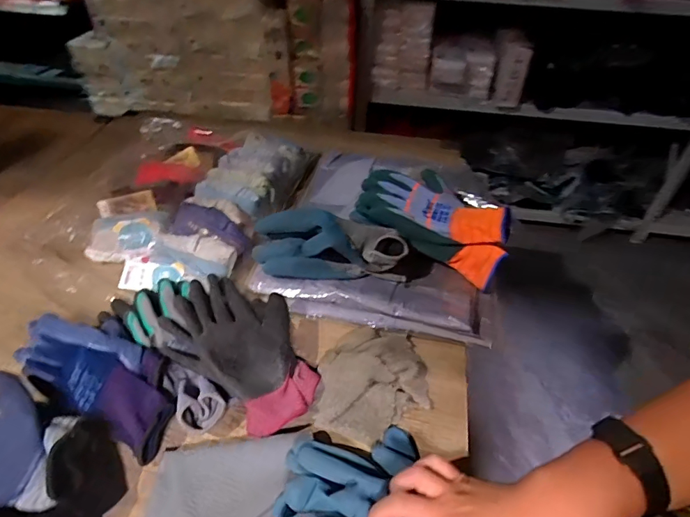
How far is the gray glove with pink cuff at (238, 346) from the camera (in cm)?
52.7
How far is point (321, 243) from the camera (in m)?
0.571
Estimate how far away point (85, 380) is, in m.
0.473
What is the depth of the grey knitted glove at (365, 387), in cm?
52.5
